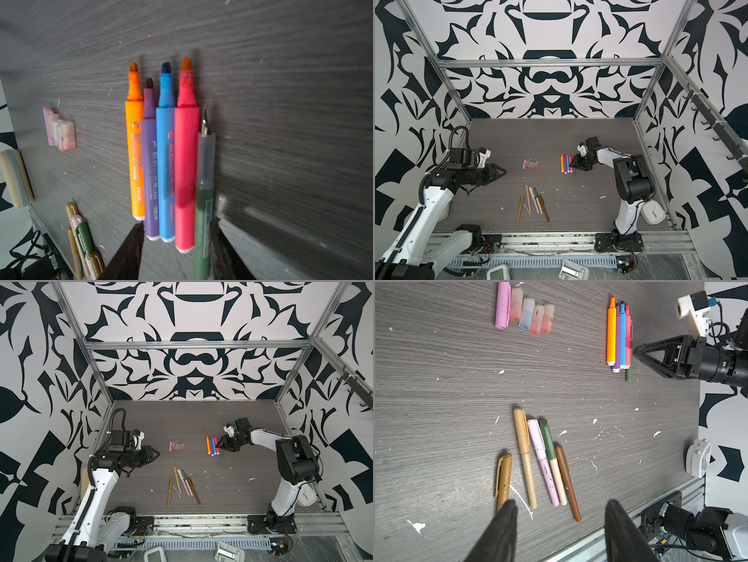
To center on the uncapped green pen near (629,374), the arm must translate right.
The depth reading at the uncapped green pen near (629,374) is 443 mm.
